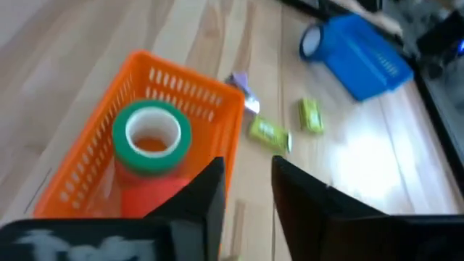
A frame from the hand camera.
If arms enter from the left and right edges of the photo and the nearer arm always does the grasp, should the left arm take the green tape roll?
yes

Where, right or left, would the orange basket seen at (81, 195) be in a left-right mirrored copy of the picture?
right

Suppose a robot must pull the green tape roll, not push it, so it lines up with the image centre. Which side of the green tape roll should the gripper hold, right or left?
right

